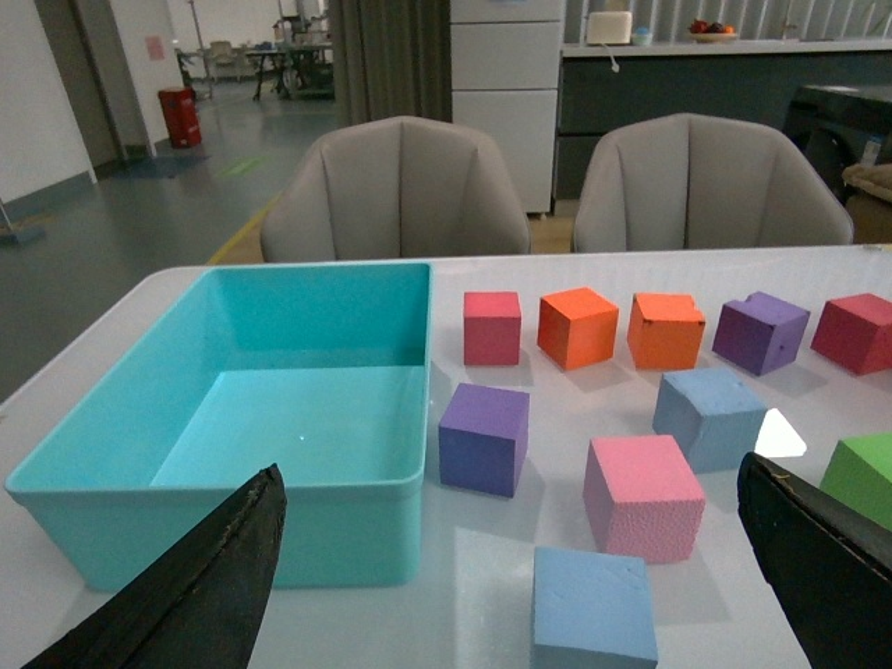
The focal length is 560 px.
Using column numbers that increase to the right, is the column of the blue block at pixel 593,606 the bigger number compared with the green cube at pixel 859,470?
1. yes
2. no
2. no
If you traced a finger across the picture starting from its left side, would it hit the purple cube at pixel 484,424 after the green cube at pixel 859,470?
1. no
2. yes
1. no
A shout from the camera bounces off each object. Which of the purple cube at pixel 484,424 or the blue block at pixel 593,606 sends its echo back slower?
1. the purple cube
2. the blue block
1. the purple cube
